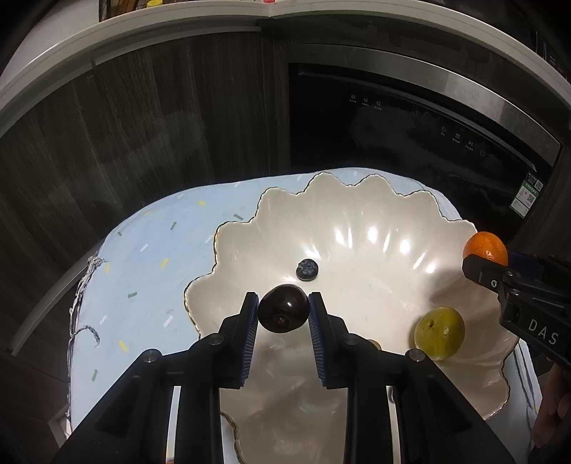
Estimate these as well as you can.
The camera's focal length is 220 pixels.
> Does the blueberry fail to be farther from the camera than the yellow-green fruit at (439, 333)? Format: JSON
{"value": "no"}
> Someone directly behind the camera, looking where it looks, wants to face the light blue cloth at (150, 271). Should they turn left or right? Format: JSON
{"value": "left"}
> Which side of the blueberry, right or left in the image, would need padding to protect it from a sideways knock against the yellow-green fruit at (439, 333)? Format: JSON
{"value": "right"}
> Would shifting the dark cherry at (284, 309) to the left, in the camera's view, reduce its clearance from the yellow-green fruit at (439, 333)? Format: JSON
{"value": "no"}
